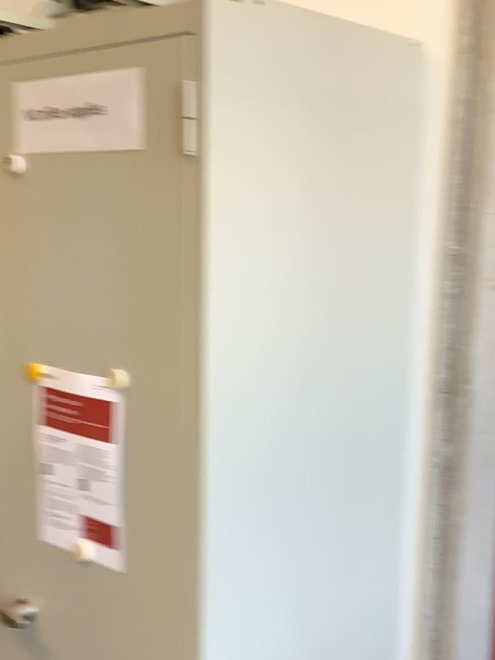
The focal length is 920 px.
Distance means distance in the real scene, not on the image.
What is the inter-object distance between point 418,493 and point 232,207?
0.64 m

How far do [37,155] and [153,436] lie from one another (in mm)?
461

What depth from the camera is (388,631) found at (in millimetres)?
1676

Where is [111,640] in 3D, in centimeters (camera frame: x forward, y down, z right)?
(138, 47, -21)

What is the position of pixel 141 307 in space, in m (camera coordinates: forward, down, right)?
(1.26, -0.03, -0.14)

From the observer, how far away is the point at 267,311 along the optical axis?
4.29 feet

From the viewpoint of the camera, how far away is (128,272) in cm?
128

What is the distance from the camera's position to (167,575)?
1.28m

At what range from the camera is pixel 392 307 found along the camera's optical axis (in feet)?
5.12

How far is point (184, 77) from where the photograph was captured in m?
1.18

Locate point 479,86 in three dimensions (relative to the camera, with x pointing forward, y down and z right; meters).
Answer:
(1.50, -0.39, 0.37)

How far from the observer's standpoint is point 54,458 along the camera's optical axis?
143 cm

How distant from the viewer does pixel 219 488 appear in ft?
4.25

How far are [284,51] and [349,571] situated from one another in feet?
2.80

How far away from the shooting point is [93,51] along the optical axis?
1.29m

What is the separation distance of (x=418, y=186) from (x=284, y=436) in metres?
0.49

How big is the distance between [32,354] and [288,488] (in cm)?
45
